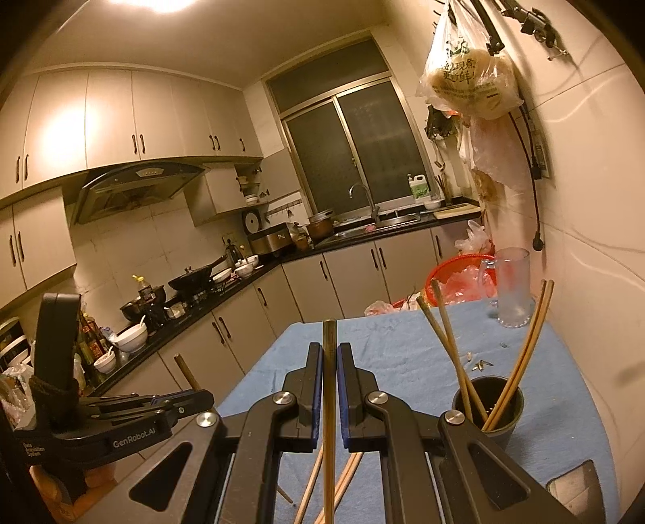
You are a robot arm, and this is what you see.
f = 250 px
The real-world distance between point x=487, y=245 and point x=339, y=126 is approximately 1.60 m.
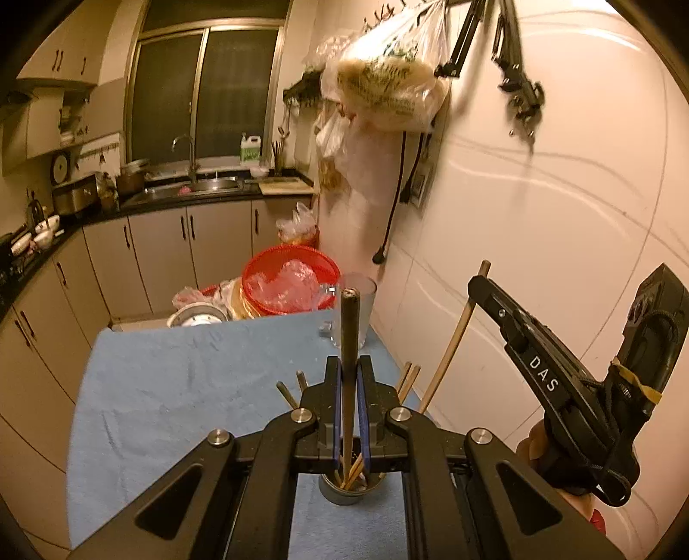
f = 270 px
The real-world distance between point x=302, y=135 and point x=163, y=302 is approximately 1.37 m.
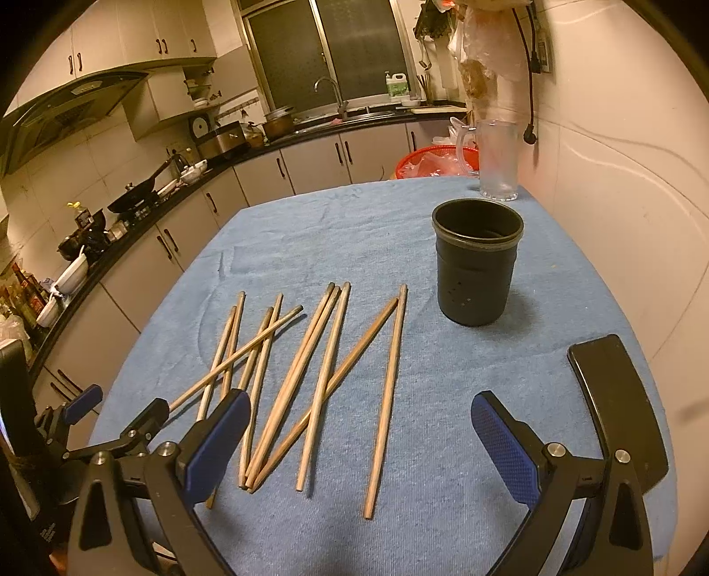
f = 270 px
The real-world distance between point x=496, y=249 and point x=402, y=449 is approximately 0.17 m.
